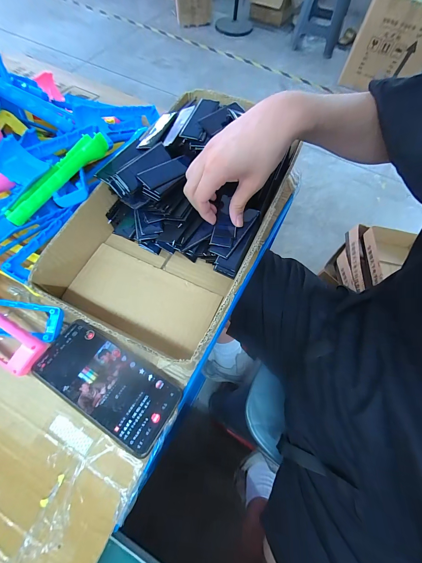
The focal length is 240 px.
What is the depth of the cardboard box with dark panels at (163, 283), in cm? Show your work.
Opposite edges: (288, 171), (180, 361)
True size across the view ≈ 31.3 cm
Size in the image = √((288 − 180)² + (361 − 171)²) = 219 px
Depth = focal length × true size ÷ size in the image = 240 × 31.3 ÷ 219 = 34.3 cm
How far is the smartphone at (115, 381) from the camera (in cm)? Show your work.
Opposite edges: (56, 338), (164, 425)
True size across the view ≈ 16.2 cm
Size in the image = √((164 − 56)² + (425 − 338)²) = 139 px
Depth = focal length × true size ÷ size in the image = 240 × 16.2 ÷ 139 = 28.0 cm
